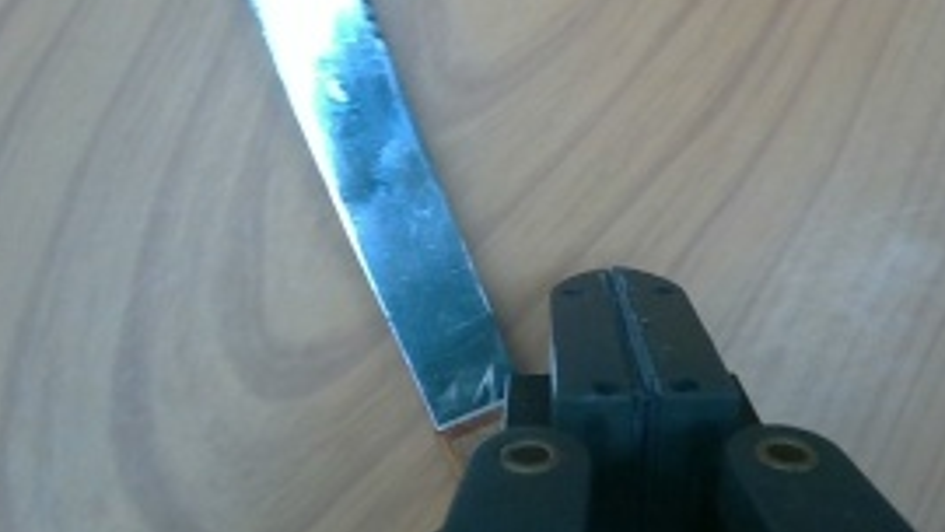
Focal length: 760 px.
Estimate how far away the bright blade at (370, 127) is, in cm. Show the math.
True span ≈ 1.4 cm
Opposite edges: (313, 151), (407, 112)
Apparent span = √((407 - 313)² + (151 - 112)²) = 102 px
Depth = focal length · true span / apparent span = 760 · 1.4 / 102 = 10.4 cm
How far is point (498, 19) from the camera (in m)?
0.115
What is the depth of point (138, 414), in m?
0.105
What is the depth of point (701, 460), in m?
0.076
